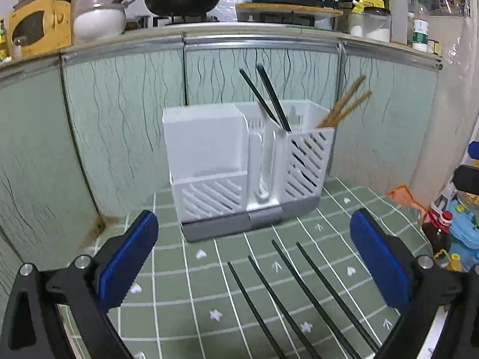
[request] To nest the black chopstick located at (260, 67) onto the wooden chopstick located at (351, 91), which horizontal direction must the black chopstick located at (260, 67) move as the camera sees it: left or right?
A) left
B) right
[reply] B) right
[request] If the camera pans steadily, which direction, right or left, keeps the wooden chopstick located at (351, 91) in view the longest?
A) left
B) right
[reply] B) right
